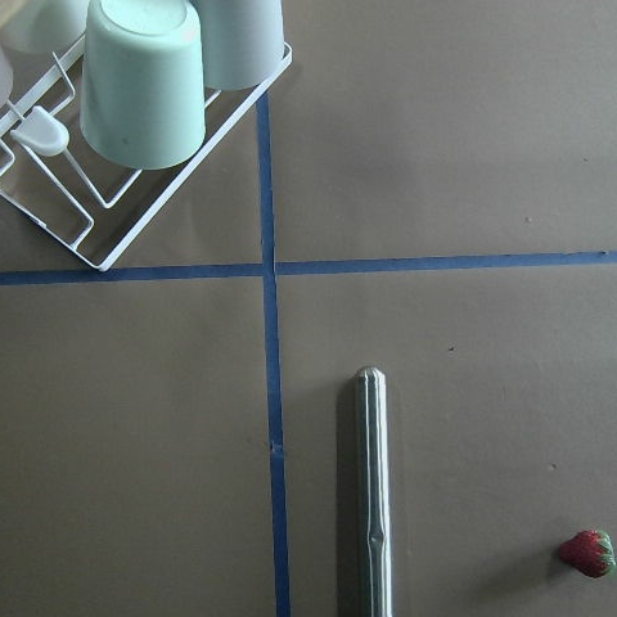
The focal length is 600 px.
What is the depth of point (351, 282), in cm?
45.4
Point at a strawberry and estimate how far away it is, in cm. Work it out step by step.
Location: (589, 552)
Opposite edges: (571, 564), (610, 544)
Span in pixels = sqrt((610 - 571)^2 + (564 - 544)^2) = 44 px
Real span ≈ 3.0 cm
Distance = focal length * real span / span in pixels = 600 * 3.0 / 44 = 40.9 cm
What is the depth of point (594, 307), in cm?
46.5
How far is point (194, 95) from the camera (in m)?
0.343
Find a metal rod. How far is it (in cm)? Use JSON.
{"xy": [372, 401], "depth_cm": 42.7}
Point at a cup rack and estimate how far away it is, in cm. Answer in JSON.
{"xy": [95, 205], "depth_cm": 44.5}
